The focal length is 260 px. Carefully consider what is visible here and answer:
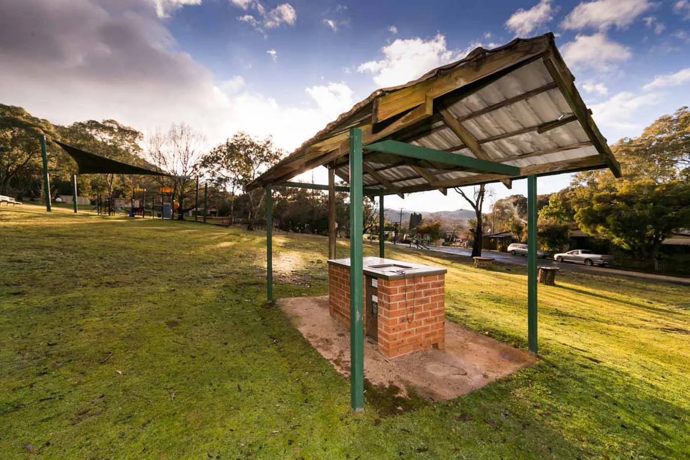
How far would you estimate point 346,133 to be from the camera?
2.71m

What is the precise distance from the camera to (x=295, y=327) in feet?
14.3

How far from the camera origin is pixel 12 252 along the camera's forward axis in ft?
22.5

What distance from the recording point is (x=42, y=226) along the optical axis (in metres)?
10.8

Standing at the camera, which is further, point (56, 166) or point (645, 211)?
point (56, 166)

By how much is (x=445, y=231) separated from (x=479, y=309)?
4907 centimetres

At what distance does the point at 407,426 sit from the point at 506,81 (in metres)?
3.30

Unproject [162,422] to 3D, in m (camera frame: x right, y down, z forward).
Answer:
(-1.52, 1.61, 2.18)

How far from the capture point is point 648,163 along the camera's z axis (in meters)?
25.1

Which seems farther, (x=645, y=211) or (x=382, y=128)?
(x=645, y=211)

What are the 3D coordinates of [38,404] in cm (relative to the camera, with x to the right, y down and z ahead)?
(-269, 153, 229)

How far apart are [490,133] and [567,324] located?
446 centimetres

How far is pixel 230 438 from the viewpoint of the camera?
2.06m

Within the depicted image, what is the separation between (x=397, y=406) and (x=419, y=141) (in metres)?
3.75

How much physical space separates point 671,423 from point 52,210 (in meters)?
27.8

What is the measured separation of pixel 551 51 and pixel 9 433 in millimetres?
4967

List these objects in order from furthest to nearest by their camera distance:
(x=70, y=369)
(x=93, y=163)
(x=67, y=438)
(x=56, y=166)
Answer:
(x=56, y=166)
(x=93, y=163)
(x=70, y=369)
(x=67, y=438)

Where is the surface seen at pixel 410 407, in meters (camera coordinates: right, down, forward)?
(0.62, 1.69, 2.47)

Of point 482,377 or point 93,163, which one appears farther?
point 93,163

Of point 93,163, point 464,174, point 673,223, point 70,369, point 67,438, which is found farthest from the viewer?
point 673,223

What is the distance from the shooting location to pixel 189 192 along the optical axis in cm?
2509

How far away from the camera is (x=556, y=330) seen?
481cm

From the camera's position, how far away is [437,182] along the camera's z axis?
17.2 feet
